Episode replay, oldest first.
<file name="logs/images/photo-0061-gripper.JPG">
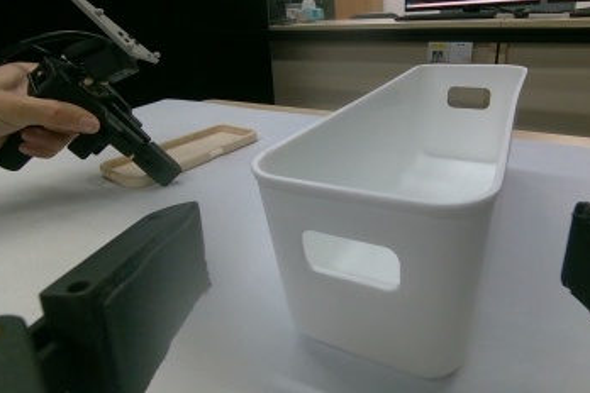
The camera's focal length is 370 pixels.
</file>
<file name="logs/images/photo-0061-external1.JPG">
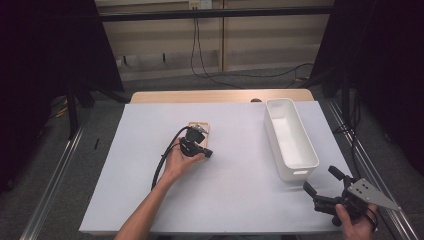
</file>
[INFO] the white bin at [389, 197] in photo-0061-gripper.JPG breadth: 90 millimetres.
